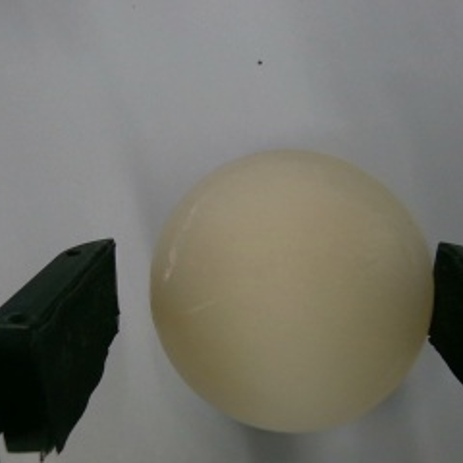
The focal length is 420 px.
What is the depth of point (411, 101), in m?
0.125
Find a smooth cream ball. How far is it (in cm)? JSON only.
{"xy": [292, 282], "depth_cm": 8.9}
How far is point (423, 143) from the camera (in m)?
0.125
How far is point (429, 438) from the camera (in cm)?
12.2
